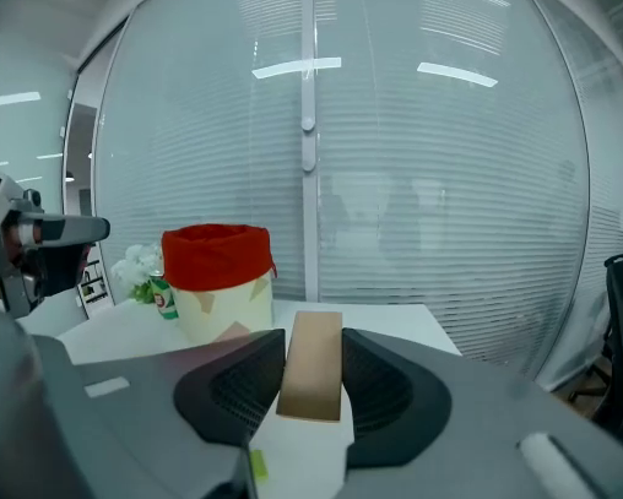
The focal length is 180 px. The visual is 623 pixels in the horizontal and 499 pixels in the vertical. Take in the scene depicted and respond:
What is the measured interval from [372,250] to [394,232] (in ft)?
0.229

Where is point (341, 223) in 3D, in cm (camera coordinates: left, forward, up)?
(-7.2, 43.3, 6.2)

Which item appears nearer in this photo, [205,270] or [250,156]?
[205,270]

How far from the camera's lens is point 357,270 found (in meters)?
0.453

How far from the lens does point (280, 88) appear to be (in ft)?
1.232

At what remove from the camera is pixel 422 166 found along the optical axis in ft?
1.205

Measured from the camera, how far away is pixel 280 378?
96 mm

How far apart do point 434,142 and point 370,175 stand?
0.182 m

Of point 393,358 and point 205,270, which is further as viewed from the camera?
point 205,270

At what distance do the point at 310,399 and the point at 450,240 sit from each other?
0.480 meters

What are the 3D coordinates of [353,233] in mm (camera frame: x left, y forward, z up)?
(-102, 433, 38)

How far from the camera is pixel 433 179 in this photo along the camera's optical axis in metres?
0.370

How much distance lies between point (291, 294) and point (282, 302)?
0.047 meters

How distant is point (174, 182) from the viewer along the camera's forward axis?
49.0 cm

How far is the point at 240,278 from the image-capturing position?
0.832 ft

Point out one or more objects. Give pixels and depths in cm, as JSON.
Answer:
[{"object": "container", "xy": [214, 286], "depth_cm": 23.4}]

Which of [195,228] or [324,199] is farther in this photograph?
[324,199]

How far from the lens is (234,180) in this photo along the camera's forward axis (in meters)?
0.457
